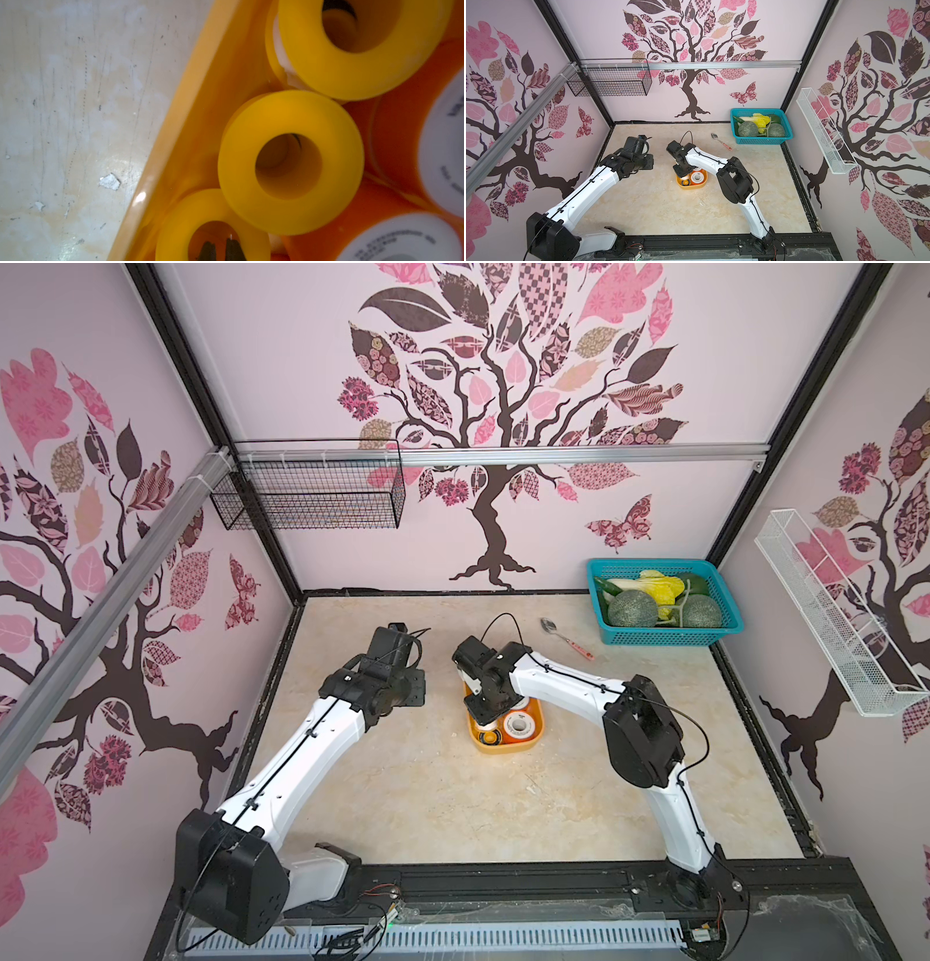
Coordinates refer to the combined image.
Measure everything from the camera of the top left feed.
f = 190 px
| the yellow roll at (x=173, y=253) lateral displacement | Left by 23mm |
